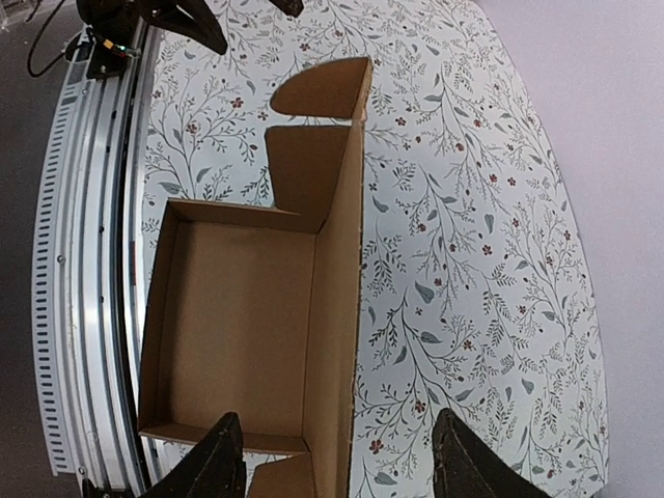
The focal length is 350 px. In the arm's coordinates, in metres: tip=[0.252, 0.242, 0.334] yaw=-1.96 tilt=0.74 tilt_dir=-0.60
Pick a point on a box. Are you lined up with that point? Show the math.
Box: at (250, 336)
Spot straight below the gripper: (284, 371)
Offset right in the picture ≈ -0.039 m
Offset up in the picture ≈ 0.040 m
Picture right, in the arm's axes = (cos(yaw), sin(yaw)) = (cos(-1.96), sin(-1.96)) = (-0.379, -0.925)
Picture up, in the arm's axes = (-sin(yaw), cos(yaw)) = (0.925, -0.379)
Move = offset right × picture right + offset up × picture up = -0.039 × (-0.379, -0.925) + 0.040 × (0.925, -0.379) = (0.052, 0.021) m
Target = tip + move = (0.252, 0.242) + (0.052, 0.021) = (0.304, 0.263) m
Length of the move = √(0.052² + 0.021²) = 0.056 m
Lined up (within 0.02 m)? 0.056 ≥ 0.02, so no
